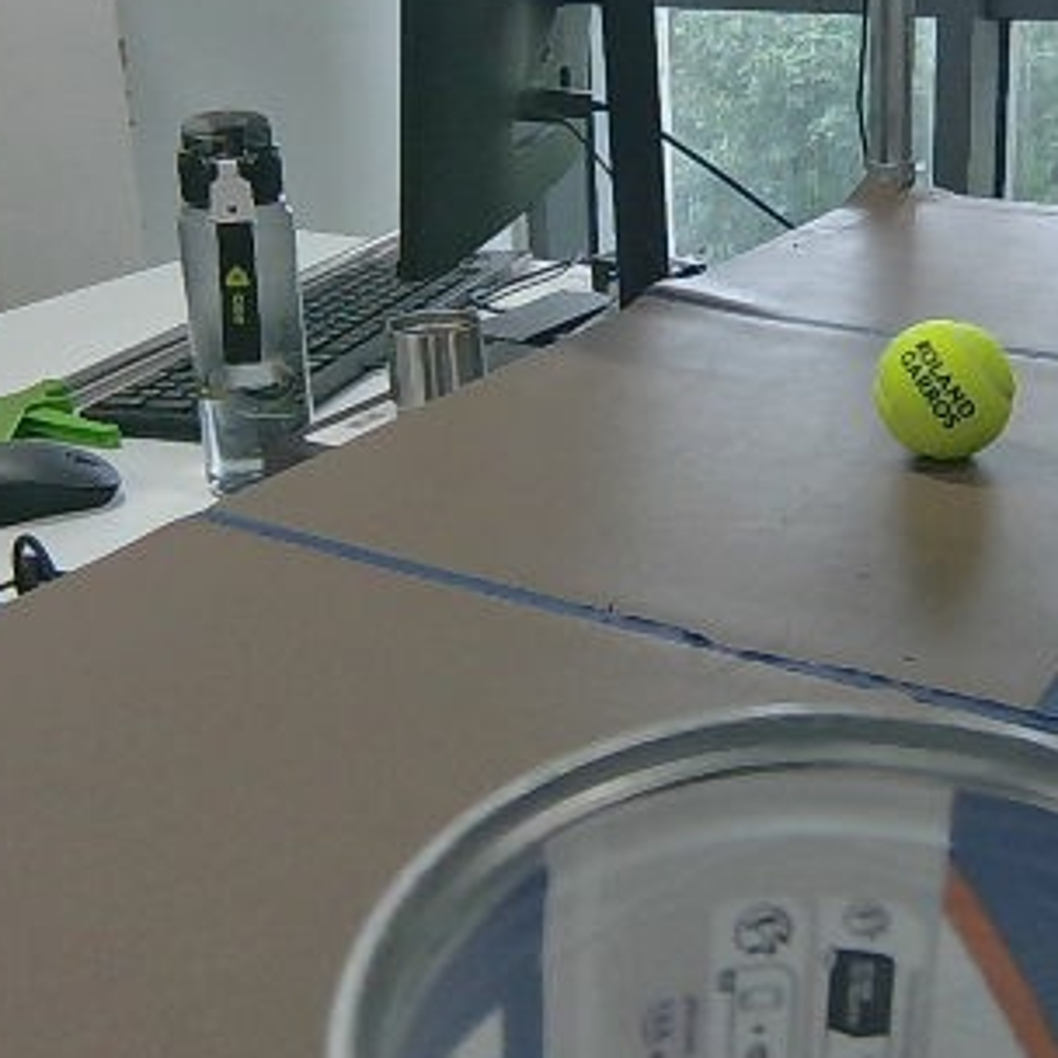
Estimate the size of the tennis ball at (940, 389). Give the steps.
Real span ≈ 6.6 cm
Opposite edges: (875, 389), (1014, 389)
Span in pixels = 1014 - 875 = 139 px
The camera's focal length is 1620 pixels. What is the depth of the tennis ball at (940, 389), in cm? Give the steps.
Depth = focal length * real span / span in pixels = 1620 * 6.6 / 139 = 76.9 cm
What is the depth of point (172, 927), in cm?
45.2
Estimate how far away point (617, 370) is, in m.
0.94
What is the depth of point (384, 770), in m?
0.53
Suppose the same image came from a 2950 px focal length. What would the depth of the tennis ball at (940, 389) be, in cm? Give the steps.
Depth = focal length * real span / span in pixels = 2950 * 6.6 / 139 = 140.1 cm
